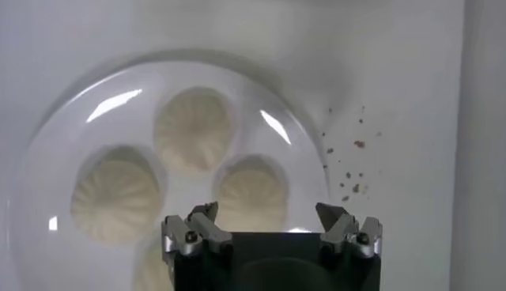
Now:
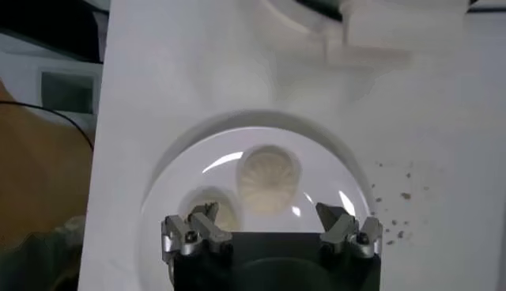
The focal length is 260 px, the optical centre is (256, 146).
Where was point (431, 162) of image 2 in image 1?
[384, 105]
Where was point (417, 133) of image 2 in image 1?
[368, 72]
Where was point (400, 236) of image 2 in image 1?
[356, 191]
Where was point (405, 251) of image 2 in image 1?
[361, 207]
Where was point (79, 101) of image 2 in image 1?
out of view
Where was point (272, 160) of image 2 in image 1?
[199, 106]
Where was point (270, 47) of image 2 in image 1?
out of view
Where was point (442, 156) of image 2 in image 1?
[395, 98]
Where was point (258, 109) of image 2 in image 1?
[178, 44]
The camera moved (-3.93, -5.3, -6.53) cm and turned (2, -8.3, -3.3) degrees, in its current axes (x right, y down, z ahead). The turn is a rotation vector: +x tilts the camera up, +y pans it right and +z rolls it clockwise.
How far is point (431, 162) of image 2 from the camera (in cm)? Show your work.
In image 1: (384, 105)
Lens distortion: small
Without the rotation = (384, 105) rotated by (-2, 8.3, 3.3) degrees = (436, 120)
Disparity in y = 120 - 162 = -42 px
Pixels from centre = 120 - 146 = -26 px
Depth = (focal length * move down - pixels from centre * move ahead) / disparity = (260 * (-5.3) - (-26) * (-6.53)) / (-42) = (-1378 - 169.78) / (-42) = -1547.78 / (-42) = 36.9 cm
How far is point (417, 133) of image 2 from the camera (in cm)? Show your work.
In image 1: (368, 72)
Lens distortion: small
Without the rotation = (368, 72) rotated by (-2, 8.3, 3.3) degrees = (419, 84)
Disparity in y = 84 - 133 = -49 px
Pixels from centre = 84 - 146 = -62 px
Depth = (focal length * move down - pixels from centre * move ahead) / disparity = (260 * (-5.3) - (-62) * (-6.53)) / (-49) = (-1378 - 404.86) / (-49) = -1782.86 / (-49) = 36.4 cm
